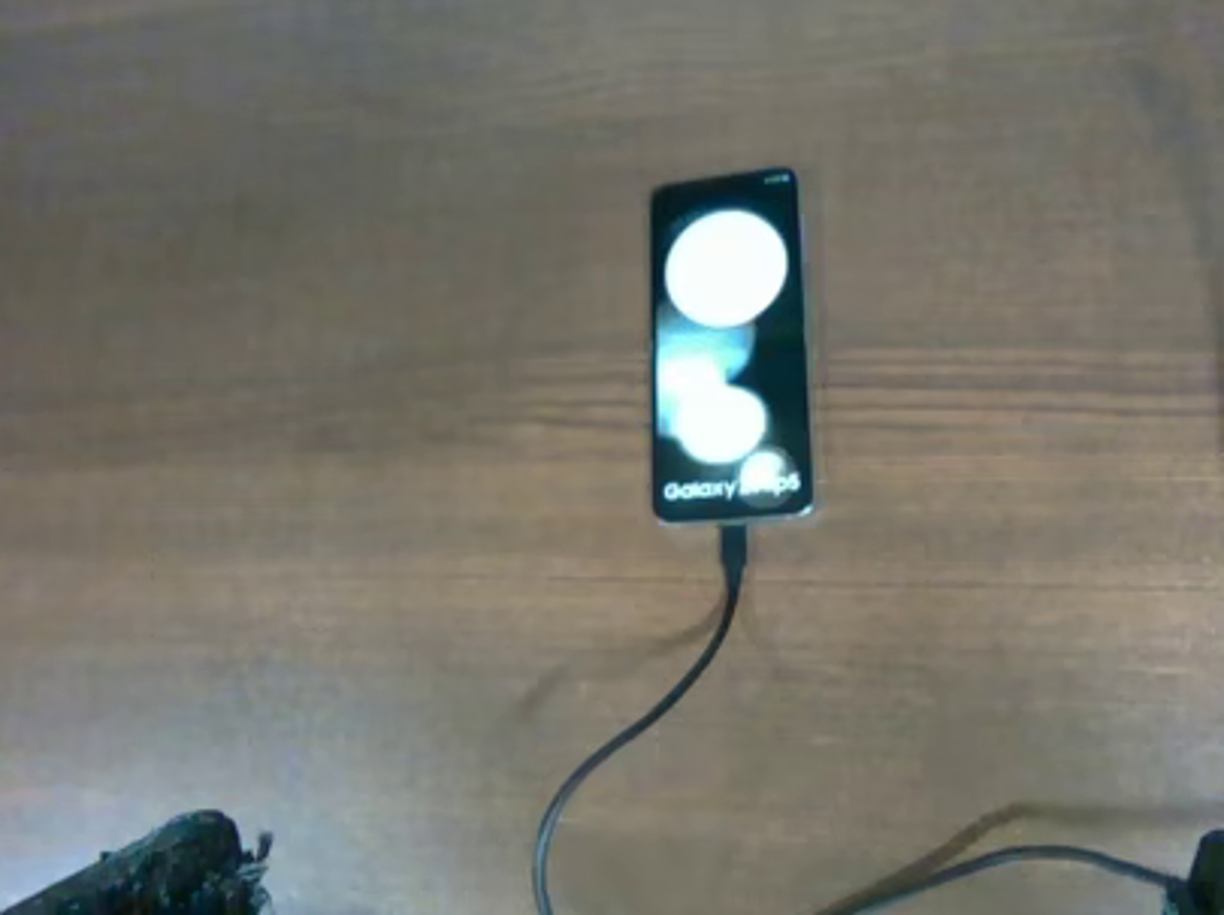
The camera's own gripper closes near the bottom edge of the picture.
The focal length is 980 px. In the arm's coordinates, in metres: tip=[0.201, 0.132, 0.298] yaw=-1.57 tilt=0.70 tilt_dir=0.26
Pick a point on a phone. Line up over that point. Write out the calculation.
Phone: pixel (726, 249)
Going straight down, the gripper lands at: (890, 786)
Gap right in the picture ~ -0.067 m
Gap up in the picture ~ 0.239 m
Picture right, in the arm's axes = (cos(yaw), sin(yaw)) = (cos(-1.57), sin(-1.57)) = (0.001, -1.000)
Picture up, in the arm's axes = (-sin(yaw), cos(yaw)) = (1.000, 0.001)
Move = gap right * picture right + gap up * picture up = -0.067 * (0.001, -1.000) + 0.239 * (1.000, 0.001) = (0.239, 0.067) m
Target = tip + move = (0.201, 0.132) + (0.239, 0.067) = (0.440, 0.199) m
Length of the move = sqrt(0.239**2 + 0.067**2) = 0.248 m
Lined up before moving (within 0.02 m)? 0.248 >= 0.02, so no
